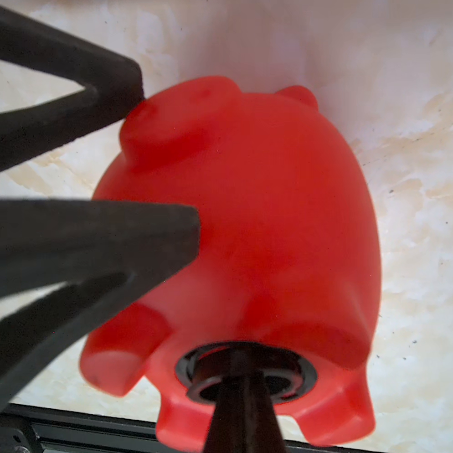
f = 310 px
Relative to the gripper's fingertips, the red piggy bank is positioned 0.0 cm right, 6.4 cm up and 1.4 cm forward.
